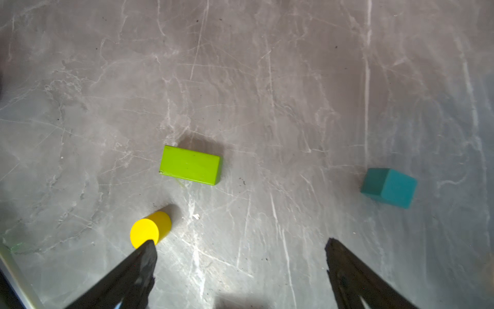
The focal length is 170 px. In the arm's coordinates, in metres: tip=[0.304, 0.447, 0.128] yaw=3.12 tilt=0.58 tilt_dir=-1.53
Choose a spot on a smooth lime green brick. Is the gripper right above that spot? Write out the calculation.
Smooth lime green brick: pixel (186, 164)
Spot straight below the gripper: (243, 206)
Offset right in the image ≈ -0.060 m
Offset up in the image ≈ 0.046 m
Image right, in the arm's axes = (cos(yaw), sin(yaw)) = (cos(3.12), sin(3.12)) = (-1.000, 0.022)
Image up, in the arm's axes = (-sin(yaw), cos(yaw)) = (-0.022, -1.000)
Move = offset right × image right + offset up × image up = -0.060 × (-1.000, 0.022) + 0.046 × (-0.022, -1.000) = (0.059, -0.047) m
Goal = tip + move = (0.304, 0.447) + (0.059, -0.047) = (0.363, 0.400) m
Length of the move = √(0.059² + (-0.047)²) = 0.075 m
Lined up (within 0.02 m)? 0.075 ≥ 0.02, so no
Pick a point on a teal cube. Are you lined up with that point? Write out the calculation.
Teal cube: pixel (390, 187)
Spot straight below the gripper: (243, 206)
Offset right in the image ≈ 0.147 m
Offset up in the image ≈ 0.024 m
Image right, in the arm's axes = (cos(yaw), sin(yaw)) = (cos(3.12), sin(3.12)) = (-1.000, 0.022)
Image up, in the arm's axes = (-sin(yaw), cos(yaw)) = (-0.022, -1.000)
Move = offset right × image right + offset up × image up = 0.147 × (-1.000, 0.022) + 0.024 × (-0.022, -1.000) = (-0.148, -0.021) m
Goal = tip + move = (0.304, 0.447) + (-0.148, -0.021) = (0.156, 0.426) m
Length of the move = √((-0.148)² + (-0.021)²) = 0.149 m
Lined up (within 0.02 m)? 0.149 ≥ 0.02, so no
